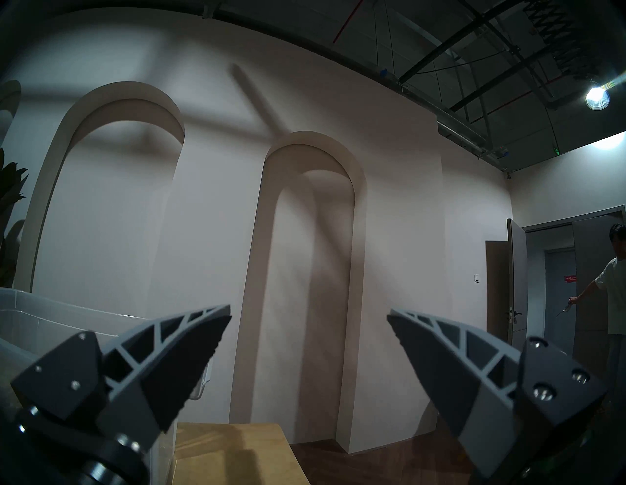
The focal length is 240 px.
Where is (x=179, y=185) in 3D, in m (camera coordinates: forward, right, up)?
(1.279, -0.732, 0.317)

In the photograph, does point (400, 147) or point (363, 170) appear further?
point (400, 147)

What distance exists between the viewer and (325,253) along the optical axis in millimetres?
1772

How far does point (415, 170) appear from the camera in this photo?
2037 mm

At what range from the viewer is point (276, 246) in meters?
1.638

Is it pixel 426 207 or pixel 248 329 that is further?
pixel 426 207

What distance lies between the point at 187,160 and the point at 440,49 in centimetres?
191.9

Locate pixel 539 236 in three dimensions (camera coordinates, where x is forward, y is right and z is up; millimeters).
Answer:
(3859, 4394, 116)

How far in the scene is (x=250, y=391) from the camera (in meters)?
1.414

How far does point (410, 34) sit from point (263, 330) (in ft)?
14.532

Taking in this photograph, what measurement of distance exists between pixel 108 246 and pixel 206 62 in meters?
1.352

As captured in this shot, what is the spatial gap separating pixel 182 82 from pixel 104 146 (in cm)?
64.2

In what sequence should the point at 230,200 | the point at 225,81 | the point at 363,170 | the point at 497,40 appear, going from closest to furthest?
the point at 230,200
the point at 225,81
the point at 363,170
the point at 497,40

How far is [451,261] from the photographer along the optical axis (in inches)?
90.95

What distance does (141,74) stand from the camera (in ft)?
4.124

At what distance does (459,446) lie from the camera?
1.425 m

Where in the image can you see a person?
(613, 288)

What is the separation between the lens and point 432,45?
316.5 cm
